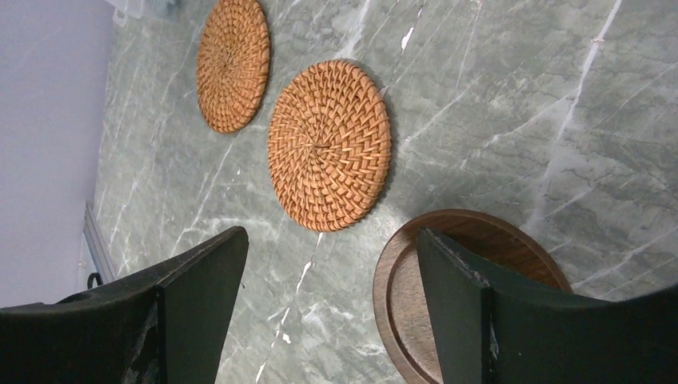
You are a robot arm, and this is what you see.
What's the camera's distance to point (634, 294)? It's about 11.0 centimeters away.
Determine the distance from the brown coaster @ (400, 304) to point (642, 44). Straight line: 13.4 centimeters.
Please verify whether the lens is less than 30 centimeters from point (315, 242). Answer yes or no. yes
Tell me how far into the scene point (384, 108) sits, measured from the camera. Looks like 17.1 centimeters.
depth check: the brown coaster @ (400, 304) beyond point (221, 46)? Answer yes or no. no
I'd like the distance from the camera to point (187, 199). The depth is 34.1 centimeters.
